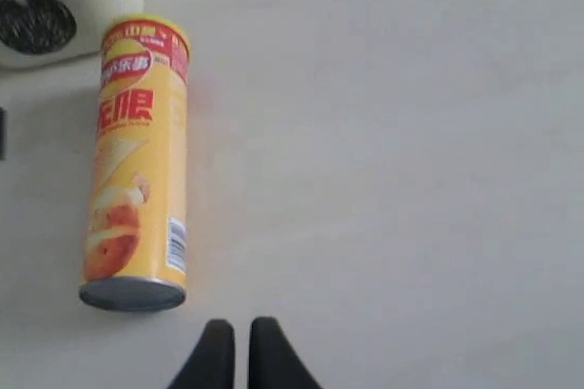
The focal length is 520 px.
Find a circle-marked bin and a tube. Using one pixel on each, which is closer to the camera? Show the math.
Circle-marked bin: at (36, 26), depth ~ 43.1 cm
Tube: at (136, 195), depth ~ 33.1 cm
Comparison: 33.1 < 43.1
Answer: tube
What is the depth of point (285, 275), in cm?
36.1
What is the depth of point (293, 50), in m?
0.446
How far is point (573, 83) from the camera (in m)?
0.390
